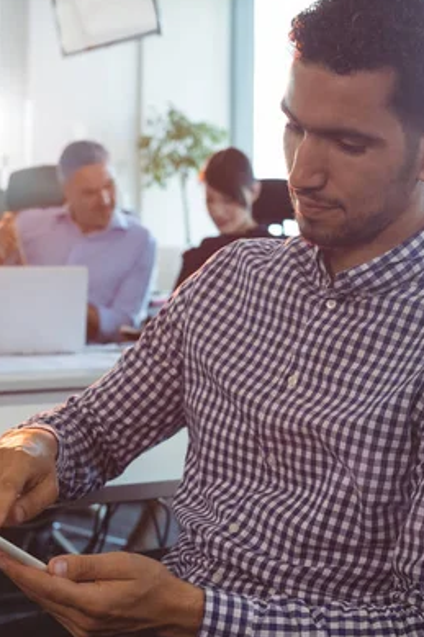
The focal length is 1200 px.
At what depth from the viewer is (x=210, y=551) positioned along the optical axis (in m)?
1.43

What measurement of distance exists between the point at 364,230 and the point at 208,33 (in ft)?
29.8

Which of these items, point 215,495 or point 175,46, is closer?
point 215,495

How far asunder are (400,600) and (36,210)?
3.80m

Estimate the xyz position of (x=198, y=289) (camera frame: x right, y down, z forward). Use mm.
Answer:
(-18, -39, 1601)

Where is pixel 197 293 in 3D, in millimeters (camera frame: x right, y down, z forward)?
(-20, -33, 1597)

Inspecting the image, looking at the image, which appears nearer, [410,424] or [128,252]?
[410,424]

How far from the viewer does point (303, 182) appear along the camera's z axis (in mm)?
1338

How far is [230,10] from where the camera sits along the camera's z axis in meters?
10.2

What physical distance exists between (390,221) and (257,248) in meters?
0.28

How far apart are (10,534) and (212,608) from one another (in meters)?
1.50

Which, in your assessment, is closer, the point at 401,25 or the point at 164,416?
the point at 401,25

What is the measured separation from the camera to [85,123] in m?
9.93

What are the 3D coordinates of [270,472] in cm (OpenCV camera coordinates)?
(7, 18, 142)

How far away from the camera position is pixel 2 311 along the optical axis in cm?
317

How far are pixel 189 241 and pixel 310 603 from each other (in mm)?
8345

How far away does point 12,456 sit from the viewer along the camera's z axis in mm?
1438

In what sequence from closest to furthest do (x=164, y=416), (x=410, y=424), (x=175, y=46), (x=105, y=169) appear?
1. (x=410, y=424)
2. (x=164, y=416)
3. (x=105, y=169)
4. (x=175, y=46)

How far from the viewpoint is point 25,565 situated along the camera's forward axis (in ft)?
3.80

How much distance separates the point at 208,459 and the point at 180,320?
21 cm

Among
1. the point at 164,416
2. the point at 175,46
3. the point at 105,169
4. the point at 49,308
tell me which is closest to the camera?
the point at 164,416

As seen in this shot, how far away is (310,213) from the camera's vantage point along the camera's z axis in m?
1.36

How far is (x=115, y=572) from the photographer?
1132mm
